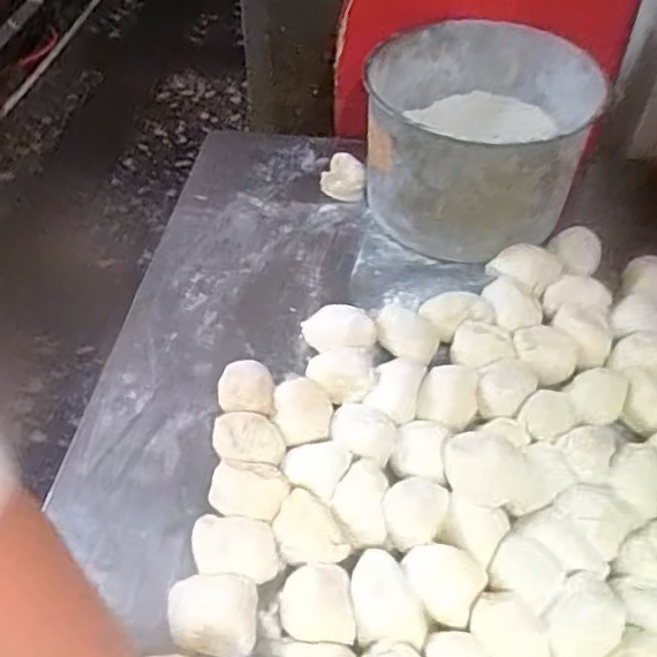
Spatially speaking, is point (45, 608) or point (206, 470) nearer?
point (45, 608)

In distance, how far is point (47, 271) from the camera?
6.679 ft

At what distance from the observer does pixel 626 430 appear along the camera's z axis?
0.517 meters

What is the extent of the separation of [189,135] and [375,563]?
2011 mm

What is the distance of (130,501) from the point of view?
509 millimetres

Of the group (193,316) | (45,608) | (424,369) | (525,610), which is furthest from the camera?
(193,316)

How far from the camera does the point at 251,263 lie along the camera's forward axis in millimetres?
655

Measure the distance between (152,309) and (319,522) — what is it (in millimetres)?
275

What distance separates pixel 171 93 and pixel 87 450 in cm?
199.7

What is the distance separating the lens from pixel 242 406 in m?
0.519

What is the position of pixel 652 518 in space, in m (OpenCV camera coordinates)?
(0.217, 0.127, 0.458)

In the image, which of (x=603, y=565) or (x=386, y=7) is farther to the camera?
(x=386, y=7)

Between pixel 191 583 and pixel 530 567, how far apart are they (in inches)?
8.53

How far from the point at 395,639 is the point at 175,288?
0.372m

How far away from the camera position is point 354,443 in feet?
1.622

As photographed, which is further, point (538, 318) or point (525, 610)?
point (538, 318)

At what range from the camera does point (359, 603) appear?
1.404ft

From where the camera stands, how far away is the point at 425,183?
0.595m

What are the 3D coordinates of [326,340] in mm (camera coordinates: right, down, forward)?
(-1, 10, 574)

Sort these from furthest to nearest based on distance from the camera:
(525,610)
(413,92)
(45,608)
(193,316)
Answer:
(413,92)
(193,316)
(525,610)
(45,608)

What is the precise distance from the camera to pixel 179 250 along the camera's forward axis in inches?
26.47

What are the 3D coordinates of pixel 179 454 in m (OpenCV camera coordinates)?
(-0.115, 0.097, 0.528)

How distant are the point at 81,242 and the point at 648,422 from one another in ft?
5.978
